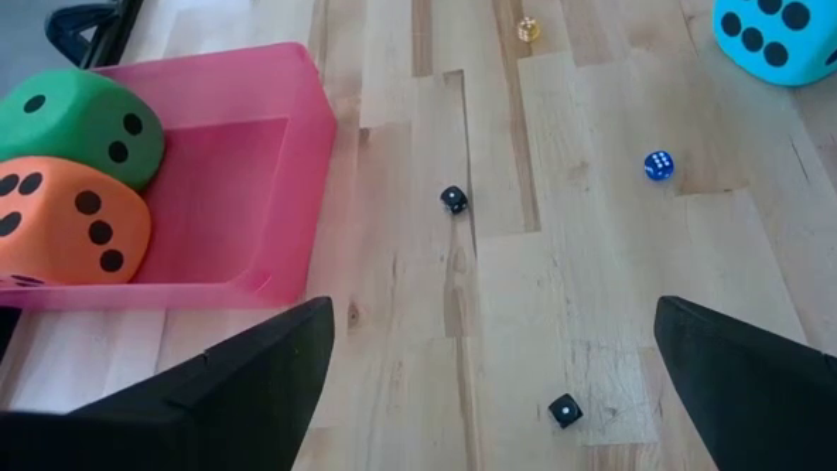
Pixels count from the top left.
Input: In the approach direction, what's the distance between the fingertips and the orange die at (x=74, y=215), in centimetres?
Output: 18.6 cm
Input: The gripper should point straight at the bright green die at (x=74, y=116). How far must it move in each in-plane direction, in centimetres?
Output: Left: 28.2 cm, then up: 2.4 cm
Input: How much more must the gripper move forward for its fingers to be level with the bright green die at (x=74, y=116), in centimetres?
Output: 23.3 cm
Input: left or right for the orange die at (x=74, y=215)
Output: Left
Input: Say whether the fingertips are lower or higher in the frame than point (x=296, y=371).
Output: Higher
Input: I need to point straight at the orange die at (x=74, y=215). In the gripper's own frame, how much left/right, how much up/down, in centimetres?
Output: Left: 26.2 cm, then down: 3.5 cm
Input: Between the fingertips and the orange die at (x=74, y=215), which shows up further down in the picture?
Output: The fingertips
